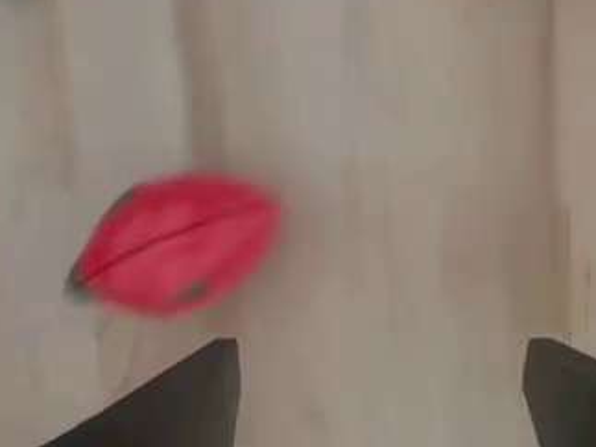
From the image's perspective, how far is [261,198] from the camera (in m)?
0.207

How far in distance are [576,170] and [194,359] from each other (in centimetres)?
17.7

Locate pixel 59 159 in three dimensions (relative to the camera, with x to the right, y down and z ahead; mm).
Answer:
(-94, -25, 244)

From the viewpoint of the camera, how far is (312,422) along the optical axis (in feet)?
0.780

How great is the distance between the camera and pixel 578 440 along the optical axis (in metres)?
0.084

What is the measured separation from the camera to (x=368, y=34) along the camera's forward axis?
22.5 cm

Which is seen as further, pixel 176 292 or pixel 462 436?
pixel 462 436

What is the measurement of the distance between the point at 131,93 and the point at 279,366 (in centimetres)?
12.1

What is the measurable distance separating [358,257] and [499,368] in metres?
0.070

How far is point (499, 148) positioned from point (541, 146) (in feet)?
0.051

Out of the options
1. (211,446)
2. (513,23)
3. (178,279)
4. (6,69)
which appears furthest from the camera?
(6,69)

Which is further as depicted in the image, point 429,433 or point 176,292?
point 429,433

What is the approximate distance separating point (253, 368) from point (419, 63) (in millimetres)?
134

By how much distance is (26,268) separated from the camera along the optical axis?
249 millimetres

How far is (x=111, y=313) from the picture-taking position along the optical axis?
0.245 meters

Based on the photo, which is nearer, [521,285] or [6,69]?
[521,285]

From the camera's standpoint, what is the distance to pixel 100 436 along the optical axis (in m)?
0.068

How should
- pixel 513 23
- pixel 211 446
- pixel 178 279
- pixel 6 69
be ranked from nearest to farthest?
pixel 211 446, pixel 178 279, pixel 513 23, pixel 6 69

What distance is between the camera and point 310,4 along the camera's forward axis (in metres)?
0.227

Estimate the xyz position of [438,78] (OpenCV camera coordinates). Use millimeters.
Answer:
(52, -54, 223)

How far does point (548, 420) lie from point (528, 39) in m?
0.165

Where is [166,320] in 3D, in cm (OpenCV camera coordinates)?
(-5.2, 3.9, 24.2)

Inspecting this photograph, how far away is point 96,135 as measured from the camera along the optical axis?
0.791 ft
